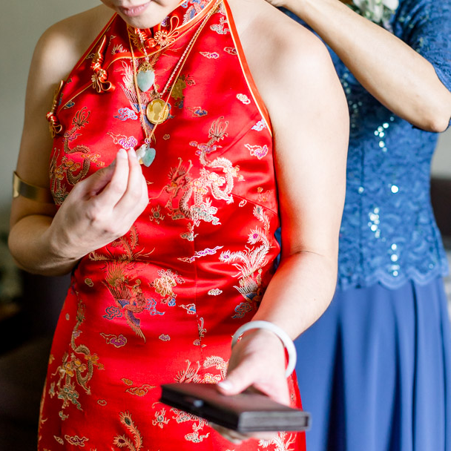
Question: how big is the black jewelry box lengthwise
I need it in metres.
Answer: 0.15 m.

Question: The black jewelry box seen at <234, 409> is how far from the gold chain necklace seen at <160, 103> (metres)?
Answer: 0.46 m.

